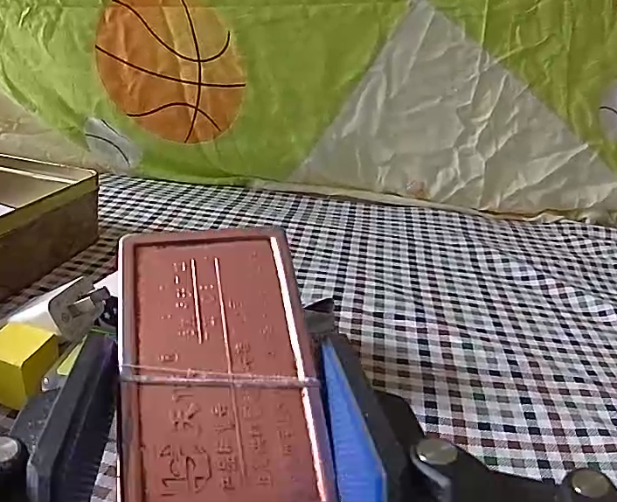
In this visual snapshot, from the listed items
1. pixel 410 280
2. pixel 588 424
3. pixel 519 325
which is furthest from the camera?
pixel 410 280

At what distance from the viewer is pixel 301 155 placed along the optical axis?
1.721ft

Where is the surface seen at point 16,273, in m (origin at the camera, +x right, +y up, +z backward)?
(-0.176, -0.016, -0.292)

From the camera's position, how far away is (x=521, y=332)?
0.33 meters

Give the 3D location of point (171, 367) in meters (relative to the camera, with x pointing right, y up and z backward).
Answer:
(-0.028, -0.025, -0.108)

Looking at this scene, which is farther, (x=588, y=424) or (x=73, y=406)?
(x=588, y=424)

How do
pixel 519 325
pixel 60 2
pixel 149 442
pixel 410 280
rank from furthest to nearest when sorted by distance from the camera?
pixel 60 2
pixel 410 280
pixel 519 325
pixel 149 442

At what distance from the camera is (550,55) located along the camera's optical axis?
0.48 m

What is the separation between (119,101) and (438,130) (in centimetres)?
32.0

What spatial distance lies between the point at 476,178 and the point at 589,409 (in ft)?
1.05

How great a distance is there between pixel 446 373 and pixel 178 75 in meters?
0.37

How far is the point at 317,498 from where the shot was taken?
97 millimetres

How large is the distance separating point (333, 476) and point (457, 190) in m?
0.47

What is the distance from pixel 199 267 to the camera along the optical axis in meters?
0.12

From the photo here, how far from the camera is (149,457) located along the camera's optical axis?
96 mm

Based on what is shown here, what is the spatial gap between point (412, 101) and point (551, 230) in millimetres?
194

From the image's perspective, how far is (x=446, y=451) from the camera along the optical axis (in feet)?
0.27

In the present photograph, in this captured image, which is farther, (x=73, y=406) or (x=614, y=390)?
(x=614, y=390)

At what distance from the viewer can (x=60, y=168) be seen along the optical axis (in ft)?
1.26

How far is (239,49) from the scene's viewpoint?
48.2 centimetres

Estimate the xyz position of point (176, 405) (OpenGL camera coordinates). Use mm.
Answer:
(-26, -32, -104)

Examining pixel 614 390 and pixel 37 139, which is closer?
pixel 614 390

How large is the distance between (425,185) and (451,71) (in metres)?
0.12
